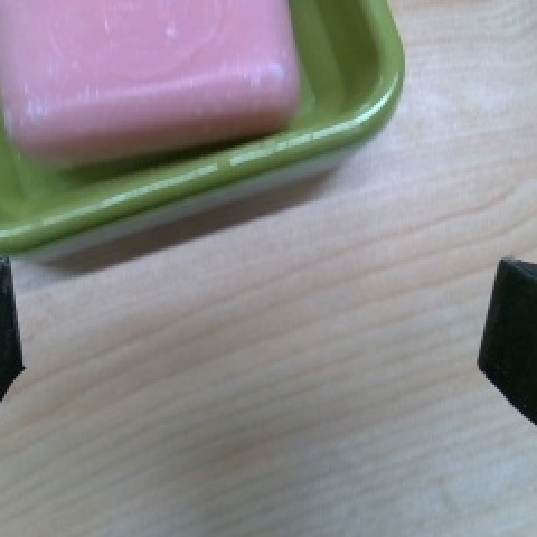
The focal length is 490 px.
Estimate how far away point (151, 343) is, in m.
0.156
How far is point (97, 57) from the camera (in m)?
0.115
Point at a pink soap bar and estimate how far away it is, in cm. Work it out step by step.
Pixel: (135, 77)
Opposite edges: (1, 81), (298, 81)
Span in the image = 298 - 1 = 297 px
Physical span ≈ 7.2 cm
Depth = focal length * physical span / span in the image = 490 * 7.2 / 297 = 11.9 cm
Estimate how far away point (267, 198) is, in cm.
15.8
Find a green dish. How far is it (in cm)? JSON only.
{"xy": [3, 193], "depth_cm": 14.6}
